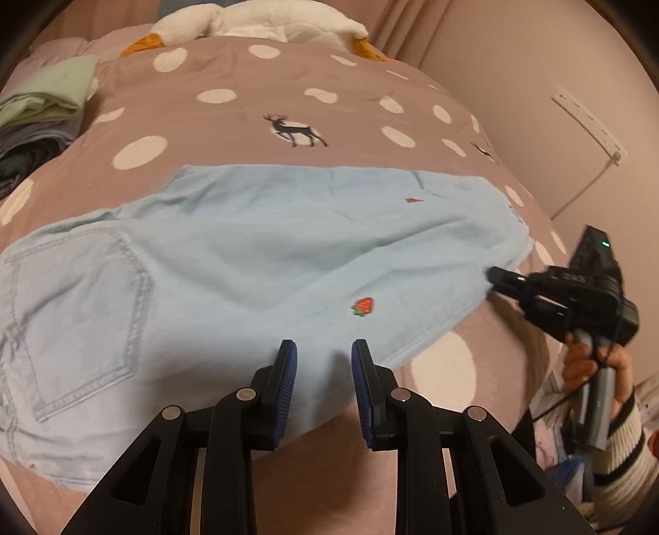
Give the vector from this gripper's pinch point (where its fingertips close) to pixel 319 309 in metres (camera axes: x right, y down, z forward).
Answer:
(-0.005, -0.017, 0.025)

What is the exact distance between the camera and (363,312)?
0.165 metres

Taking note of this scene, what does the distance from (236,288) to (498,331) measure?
0.237m

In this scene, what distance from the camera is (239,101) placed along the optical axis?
1.017 feet

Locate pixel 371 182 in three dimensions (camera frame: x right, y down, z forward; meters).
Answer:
(0.044, -0.100, 0.242)

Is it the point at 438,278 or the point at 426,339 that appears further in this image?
the point at 438,278

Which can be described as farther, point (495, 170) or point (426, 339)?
point (495, 170)

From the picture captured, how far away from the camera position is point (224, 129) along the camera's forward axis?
254 mm

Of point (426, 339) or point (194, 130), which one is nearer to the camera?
point (426, 339)

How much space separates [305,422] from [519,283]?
0.735 ft

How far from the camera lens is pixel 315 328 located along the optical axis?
0.488ft

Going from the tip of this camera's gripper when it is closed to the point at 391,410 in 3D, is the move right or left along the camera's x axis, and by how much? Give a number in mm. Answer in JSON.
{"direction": "right", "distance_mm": 21}

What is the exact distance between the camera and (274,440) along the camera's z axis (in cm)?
6.5

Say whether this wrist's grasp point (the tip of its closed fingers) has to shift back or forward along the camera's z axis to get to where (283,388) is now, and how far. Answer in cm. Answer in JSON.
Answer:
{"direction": "back", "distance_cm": 4.6}

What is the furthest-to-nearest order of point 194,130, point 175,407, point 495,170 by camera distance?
point 495,170 → point 194,130 → point 175,407

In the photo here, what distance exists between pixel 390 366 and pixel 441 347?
5.2 cm

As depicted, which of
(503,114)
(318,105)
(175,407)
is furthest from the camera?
(503,114)

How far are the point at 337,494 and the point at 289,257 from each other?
14.6 centimetres

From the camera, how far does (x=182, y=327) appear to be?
0.118m

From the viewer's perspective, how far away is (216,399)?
109 millimetres

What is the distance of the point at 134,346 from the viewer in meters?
0.103

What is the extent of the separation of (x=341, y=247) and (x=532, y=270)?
33.9 cm

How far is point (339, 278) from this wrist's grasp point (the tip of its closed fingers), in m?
0.053

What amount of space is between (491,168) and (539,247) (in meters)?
0.257

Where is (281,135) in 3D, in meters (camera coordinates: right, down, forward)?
(-0.058, -0.182, 0.276)

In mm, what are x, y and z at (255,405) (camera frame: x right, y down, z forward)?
(-23, 40, 72)

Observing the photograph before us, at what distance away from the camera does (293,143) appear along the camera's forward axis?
0.273 m
